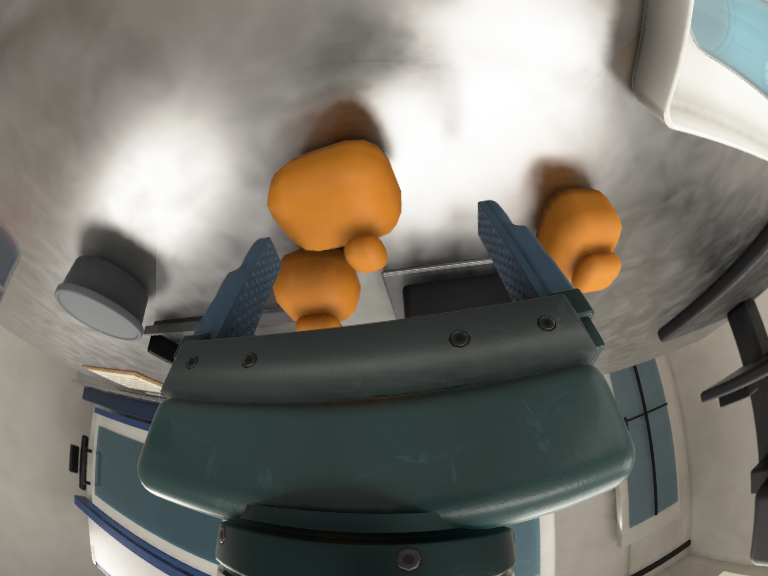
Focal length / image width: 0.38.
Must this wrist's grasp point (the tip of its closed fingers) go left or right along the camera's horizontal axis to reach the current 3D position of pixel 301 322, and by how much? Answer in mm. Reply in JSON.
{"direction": "left", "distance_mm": 51}

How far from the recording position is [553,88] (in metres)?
0.11

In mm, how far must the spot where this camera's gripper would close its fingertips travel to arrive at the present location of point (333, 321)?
73

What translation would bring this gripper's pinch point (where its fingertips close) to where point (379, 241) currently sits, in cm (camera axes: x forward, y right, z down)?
(-1.3, 0.4, 0.7)

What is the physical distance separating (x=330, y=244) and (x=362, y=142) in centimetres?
5.6

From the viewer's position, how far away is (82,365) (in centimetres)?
68.0

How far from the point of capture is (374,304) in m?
0.31

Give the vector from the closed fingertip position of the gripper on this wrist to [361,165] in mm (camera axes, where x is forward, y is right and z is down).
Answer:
(-31, -4, -25)

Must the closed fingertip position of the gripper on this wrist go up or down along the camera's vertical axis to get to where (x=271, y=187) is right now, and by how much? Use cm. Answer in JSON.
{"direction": "up", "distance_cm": 2.2}

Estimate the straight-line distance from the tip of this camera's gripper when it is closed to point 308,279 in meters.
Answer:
0.06

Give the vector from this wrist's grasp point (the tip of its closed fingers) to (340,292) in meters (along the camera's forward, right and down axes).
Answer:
(0.046, -0.024, 0.032)

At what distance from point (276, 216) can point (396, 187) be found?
6.2 cm

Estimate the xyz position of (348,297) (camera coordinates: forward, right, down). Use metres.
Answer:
(0.204, -0.025, 0.007)

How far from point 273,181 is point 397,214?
0.07 metres

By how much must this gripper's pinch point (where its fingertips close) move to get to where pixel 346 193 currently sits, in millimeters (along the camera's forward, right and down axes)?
(-28, -11, -13)

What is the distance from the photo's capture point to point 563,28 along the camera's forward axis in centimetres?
8.1

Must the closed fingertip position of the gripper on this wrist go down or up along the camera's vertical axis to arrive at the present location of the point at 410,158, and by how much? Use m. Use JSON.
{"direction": "up", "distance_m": 0.047}

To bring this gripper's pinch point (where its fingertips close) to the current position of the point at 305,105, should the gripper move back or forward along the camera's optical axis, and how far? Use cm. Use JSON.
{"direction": "back", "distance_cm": 2.5}

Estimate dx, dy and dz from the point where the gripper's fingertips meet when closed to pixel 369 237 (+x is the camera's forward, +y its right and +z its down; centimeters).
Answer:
(-1.5, -0.1, 0.5)

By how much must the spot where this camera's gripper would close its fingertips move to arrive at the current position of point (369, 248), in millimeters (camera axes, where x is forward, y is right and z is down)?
(-17, -1, 11)
